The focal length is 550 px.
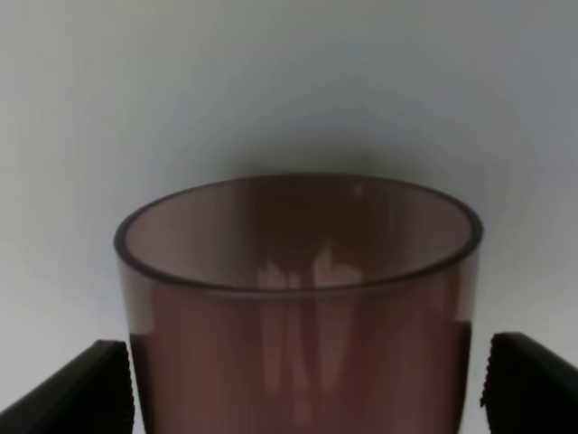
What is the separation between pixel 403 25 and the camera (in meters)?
0.128

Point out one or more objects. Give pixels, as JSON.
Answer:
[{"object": "cup", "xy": [299, 299]}]

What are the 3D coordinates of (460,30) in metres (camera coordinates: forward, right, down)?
(0.129, 0.039, -0.044)

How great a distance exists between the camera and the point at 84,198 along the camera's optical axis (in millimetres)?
137

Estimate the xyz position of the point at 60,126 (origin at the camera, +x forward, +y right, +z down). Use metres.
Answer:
(0.133, -0.056, -0.022)

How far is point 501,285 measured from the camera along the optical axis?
143 millimetres

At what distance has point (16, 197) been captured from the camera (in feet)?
0.449

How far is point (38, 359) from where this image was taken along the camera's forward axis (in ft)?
0.486

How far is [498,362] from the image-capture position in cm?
11.6

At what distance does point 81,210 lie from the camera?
0.138 metres

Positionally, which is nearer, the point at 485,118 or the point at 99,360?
the point at 99,360

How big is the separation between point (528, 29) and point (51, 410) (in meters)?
0.125

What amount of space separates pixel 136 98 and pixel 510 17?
0.292 feet

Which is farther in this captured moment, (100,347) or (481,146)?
(481,146)

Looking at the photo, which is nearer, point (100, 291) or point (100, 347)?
point (100, 347)

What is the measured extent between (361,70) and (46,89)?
7.5 cm

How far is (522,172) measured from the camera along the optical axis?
0.136 metres
